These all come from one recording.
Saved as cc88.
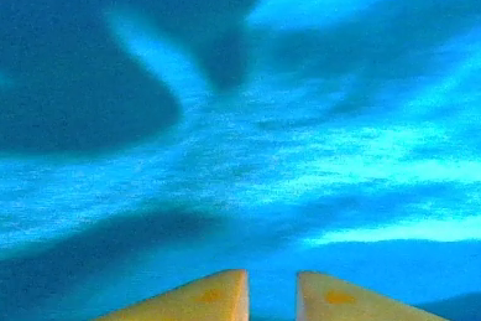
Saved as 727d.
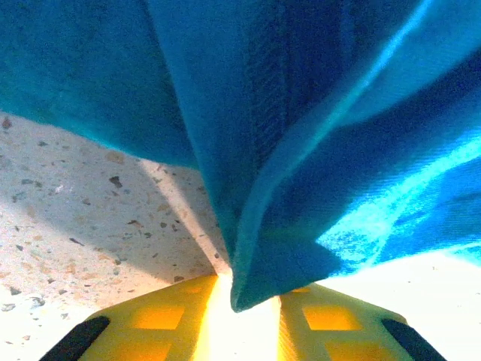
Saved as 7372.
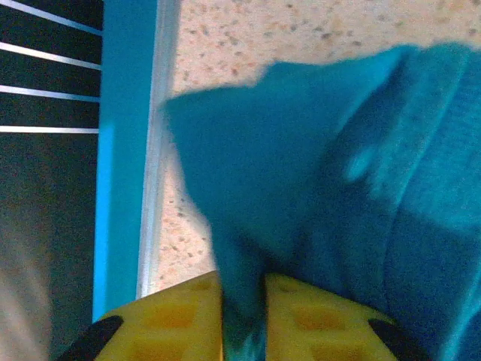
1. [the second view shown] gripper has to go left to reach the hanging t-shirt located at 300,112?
no
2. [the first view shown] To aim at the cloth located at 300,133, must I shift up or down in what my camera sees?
up
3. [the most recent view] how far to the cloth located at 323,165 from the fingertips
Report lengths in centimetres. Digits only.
4.6
